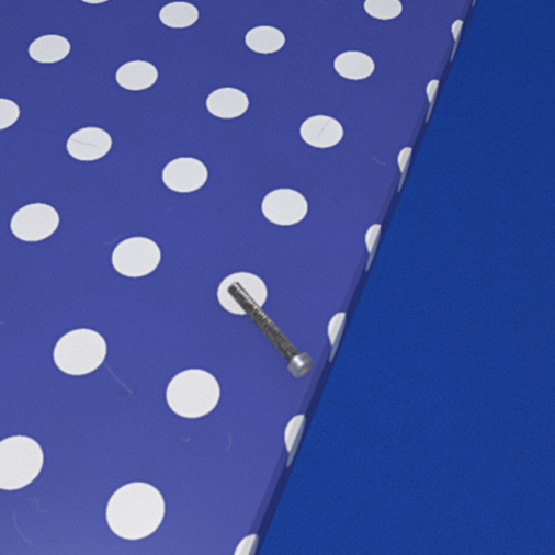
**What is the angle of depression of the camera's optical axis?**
57°.

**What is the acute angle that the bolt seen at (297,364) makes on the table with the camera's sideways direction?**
53°.

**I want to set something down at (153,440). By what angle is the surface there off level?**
0°.

